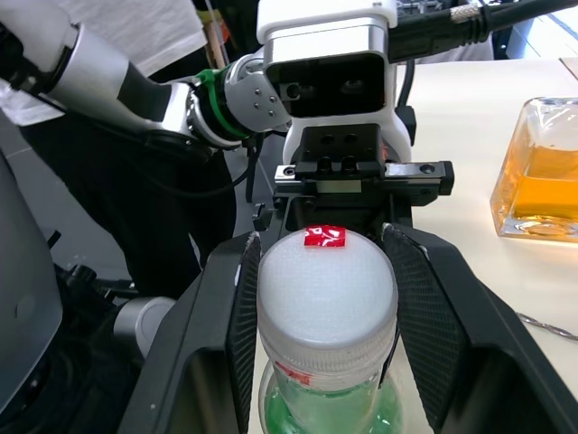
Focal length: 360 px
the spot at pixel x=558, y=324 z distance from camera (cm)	26.9
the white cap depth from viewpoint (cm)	8.5
